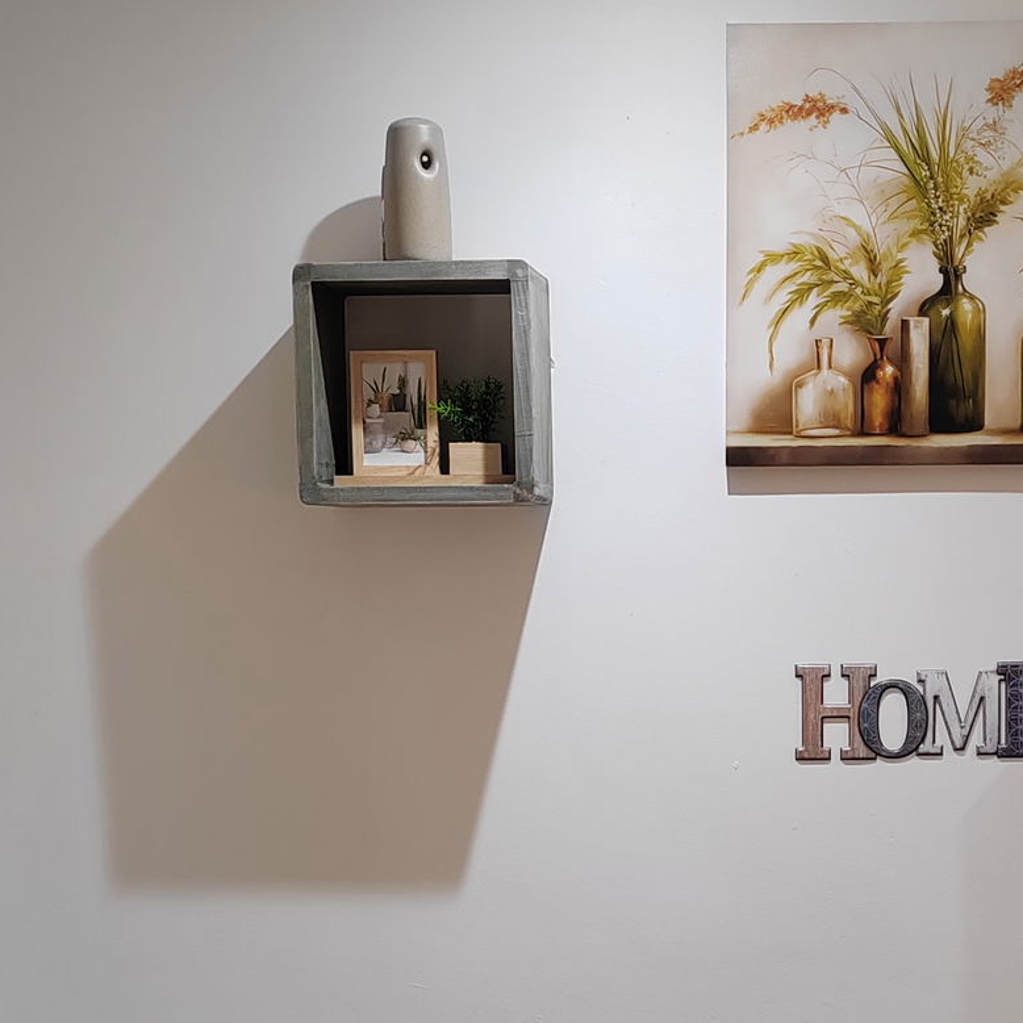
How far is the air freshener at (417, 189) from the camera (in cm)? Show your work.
Endpoints: (415, 117), (418, 260)
Actual size ≈ 19.3 cm
Apparent size = √((418 - 415)² + (260 - 117)²) = 143 px
Focal length ≈ 2190 px
Distance = focal length · actual size / apparent size = 2190 · 19.3 / 143 = 295.6 cm
